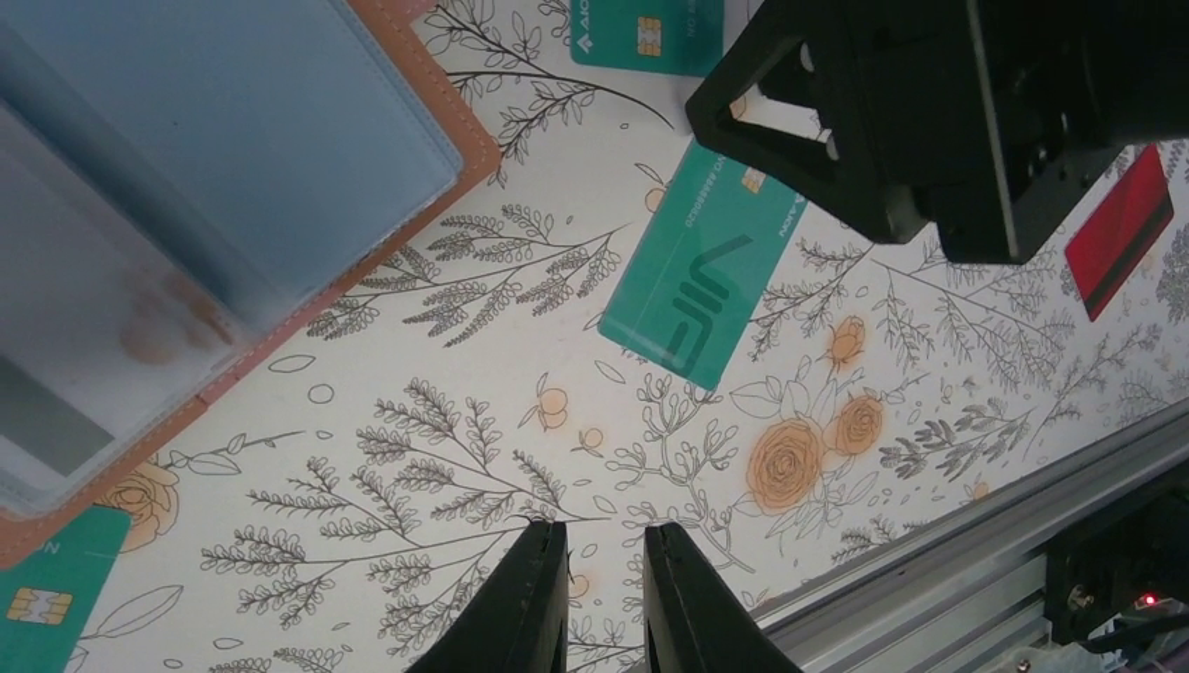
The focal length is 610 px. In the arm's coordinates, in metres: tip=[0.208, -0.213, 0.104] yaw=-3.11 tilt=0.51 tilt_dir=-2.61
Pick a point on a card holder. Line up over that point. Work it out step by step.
Card holder: pixel (261, 125)
Spot straight below the gripper: (463, 394)
Error right in the image ≈ -0.045 m
Error up in the image ≈ 0.074 m
Image right, in the arm's axes = (cos(yaw), sin(yaw)) = (cos(-3.11), sin(-3.11)) = (-1.000, -0.032)
Image up, in the arm's axes = (-sin(yaw), cos(yaw)) = (0.032, -1.000)
Move = error right × image right + error up × image up = -0.045 × (-1.000, -0.032) + 0.074 × (0.032, -1.000) = (0.047, -0.073) m
Target = tip + move = (0.208, -0.213) + (0.047, -0.073) = (0.255, -0.286) m
Length of the move = √(0.047² + (-0.073)²) = 0.087 m
Lined up to begin with (within 0.02 m)? 0.087 ≥ 0.02, so no
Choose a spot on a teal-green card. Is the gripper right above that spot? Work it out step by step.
Teal-green card: pixel (691, 286)
Spot straight below the gripper: (463, 394)
Error right in the image ≈ 0.081 m
Error up in the image ≈ 0.027 m
Image right, in the arm's axes = (cos(yaw), sin(yaw)) = (cos(-3.11), sin(-3.11)) = (-1.000, -0.032)
Image up, in the arm's axes = (-sin(yaw), cos(yaw)) = (0.032, -1.000)
Move = error right × image right + error up × image up = 0.081 × (-1.000, -0.032) + 0.027 × (0.032, -1.000) = (-0.080, -0.030) m
Target = tip + move = (0.208, -0.213) + (-0.080, -0.030) = (0.128, -0.243) m
Length of the move = √((-0.080)² + (-0.030)²) = 0.085 m
Lined up (within 0.02 m)? 0.085 ≥ 0.02, so no
